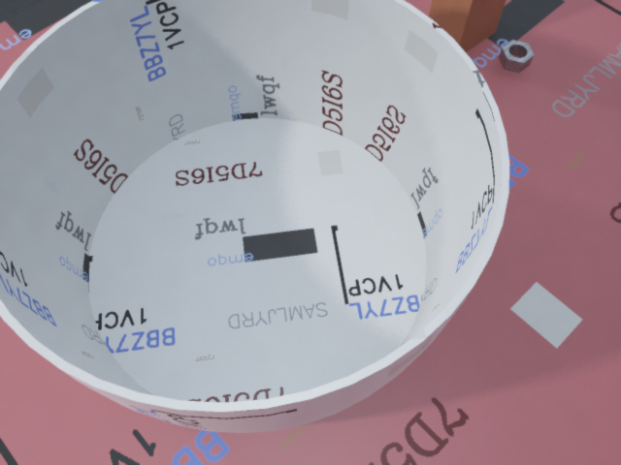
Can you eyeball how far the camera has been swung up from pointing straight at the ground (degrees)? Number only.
28
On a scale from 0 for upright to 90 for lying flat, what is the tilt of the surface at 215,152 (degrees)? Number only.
90
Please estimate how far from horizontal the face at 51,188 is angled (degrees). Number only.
82
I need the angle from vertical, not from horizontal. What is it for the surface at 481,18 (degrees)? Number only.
0
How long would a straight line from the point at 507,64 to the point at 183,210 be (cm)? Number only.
20.3
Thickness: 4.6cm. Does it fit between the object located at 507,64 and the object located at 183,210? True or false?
true
